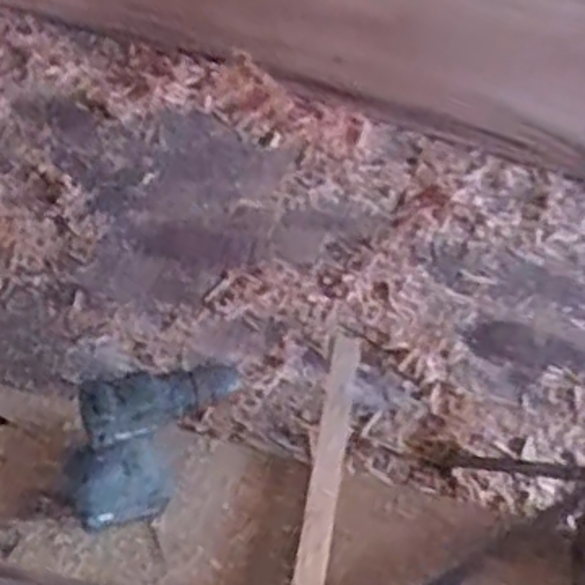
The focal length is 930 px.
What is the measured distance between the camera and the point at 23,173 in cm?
170.6

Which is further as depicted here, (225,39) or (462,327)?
(225,39)

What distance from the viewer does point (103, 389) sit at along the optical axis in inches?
33.41

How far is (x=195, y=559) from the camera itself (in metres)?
1.052

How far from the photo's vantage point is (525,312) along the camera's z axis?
165.0cm

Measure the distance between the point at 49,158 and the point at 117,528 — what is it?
2.963 ft

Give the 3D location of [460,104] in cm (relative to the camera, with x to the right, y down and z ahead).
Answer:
(31.3, -35.2, 179.4)

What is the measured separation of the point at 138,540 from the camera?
1.050 metres

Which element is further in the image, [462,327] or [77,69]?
[77,69]

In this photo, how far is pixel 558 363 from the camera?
160.7cm

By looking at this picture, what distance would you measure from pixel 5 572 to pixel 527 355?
94.0 cm

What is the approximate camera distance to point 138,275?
1613 millimetres

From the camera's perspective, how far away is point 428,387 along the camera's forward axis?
1557 millimetres

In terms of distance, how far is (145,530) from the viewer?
3.462ft

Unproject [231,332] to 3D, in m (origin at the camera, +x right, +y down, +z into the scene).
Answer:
(-0.104, 0.068, 1.570)

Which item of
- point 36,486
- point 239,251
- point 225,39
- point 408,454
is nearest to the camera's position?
point 36,486

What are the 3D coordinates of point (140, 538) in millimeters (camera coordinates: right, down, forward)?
(-175, 285, 1052)

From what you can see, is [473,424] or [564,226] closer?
[473,424]

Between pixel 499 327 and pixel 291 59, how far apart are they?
67.3 centimetres

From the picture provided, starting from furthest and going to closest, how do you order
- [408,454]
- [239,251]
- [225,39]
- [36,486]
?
[225,39]
[239,251]
[408,454]
[36,486]

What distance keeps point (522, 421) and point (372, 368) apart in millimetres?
257

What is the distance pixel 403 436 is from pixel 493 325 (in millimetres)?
272

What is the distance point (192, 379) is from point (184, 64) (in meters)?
1.111
